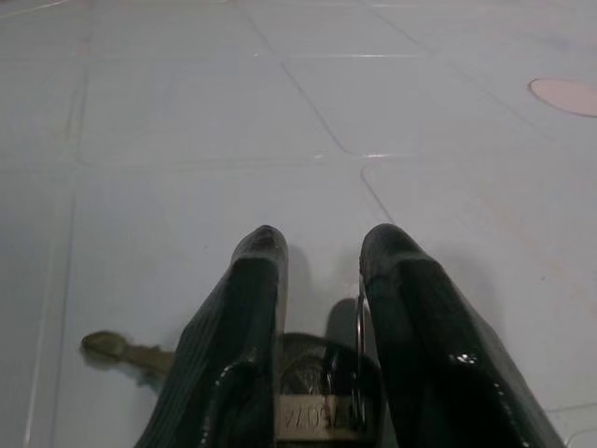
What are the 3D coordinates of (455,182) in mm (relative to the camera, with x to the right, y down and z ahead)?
(65, -14, 156)

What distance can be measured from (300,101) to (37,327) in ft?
0.487

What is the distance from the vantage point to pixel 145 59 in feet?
0.716

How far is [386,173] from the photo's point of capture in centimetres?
15.7

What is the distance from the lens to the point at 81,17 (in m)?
0.257

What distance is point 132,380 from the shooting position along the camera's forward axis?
0.089 metres

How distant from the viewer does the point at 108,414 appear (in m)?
0.083

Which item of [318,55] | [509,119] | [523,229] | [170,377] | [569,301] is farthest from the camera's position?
[318,55]

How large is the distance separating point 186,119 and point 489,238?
136 mm

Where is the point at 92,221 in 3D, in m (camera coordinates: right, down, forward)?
(-0.067, 0.002, 0.126)

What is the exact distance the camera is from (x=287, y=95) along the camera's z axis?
199mm

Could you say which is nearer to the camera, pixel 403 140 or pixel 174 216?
pixel 174 216

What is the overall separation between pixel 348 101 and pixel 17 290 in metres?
0.162

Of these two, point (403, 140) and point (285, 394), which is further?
point (403, 140)

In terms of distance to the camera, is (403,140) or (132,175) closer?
(132,175)

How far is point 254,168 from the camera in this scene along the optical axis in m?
0.152

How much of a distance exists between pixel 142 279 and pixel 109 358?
0.024 meters

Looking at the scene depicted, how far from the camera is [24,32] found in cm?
23.2

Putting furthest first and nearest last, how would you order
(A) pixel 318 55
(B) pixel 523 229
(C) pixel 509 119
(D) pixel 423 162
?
(A) pixel 318 55 → (C) pixel 509 119 → (D) pixel 423 162 → (B) pixel 523 229

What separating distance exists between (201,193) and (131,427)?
0.079m

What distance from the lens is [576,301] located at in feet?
0.383

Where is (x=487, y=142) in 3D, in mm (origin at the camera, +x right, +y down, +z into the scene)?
(91, -35, 181)

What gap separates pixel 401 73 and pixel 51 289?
0.689ft
